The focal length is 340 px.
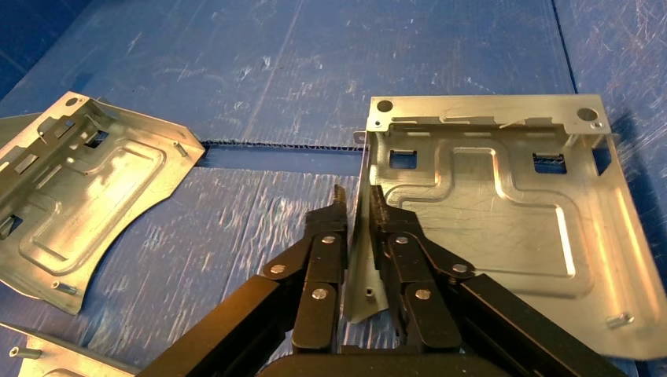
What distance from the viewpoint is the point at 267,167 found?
19.7 centimetres

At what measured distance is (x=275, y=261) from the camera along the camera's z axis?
0.341 feet

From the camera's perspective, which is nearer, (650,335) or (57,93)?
(650,335)

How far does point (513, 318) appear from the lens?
0.257 feet

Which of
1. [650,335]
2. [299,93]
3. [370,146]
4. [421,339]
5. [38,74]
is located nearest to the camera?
[421,339]

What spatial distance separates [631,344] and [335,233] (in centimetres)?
10.9

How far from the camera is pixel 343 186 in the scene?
18.0cm

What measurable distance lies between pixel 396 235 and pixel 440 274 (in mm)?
23

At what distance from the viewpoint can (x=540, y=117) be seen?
0.152 m

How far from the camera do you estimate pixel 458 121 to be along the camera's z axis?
162 millimetres

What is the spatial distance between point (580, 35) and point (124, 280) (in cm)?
28.8

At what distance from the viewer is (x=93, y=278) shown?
0.577 ft

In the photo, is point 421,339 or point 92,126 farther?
point 92,126

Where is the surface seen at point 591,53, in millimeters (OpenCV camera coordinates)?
(141, -77, 188)

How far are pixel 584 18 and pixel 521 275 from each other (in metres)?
0.165

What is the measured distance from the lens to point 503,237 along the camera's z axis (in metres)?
0.147

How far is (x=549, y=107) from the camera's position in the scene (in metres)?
0.153

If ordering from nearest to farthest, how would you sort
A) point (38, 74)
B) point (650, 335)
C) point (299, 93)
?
point (650, 335) → point (299, 93) → point (38, 74)

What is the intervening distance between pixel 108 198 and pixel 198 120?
0.234 ft

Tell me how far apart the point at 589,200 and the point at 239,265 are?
0.528 feet

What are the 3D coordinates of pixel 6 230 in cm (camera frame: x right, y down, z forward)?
(-19.4, 2.3, 20.0)

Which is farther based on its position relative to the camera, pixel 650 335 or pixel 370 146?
pixel 370 146

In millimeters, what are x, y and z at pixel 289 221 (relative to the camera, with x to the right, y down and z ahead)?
(-23, 15, 174)
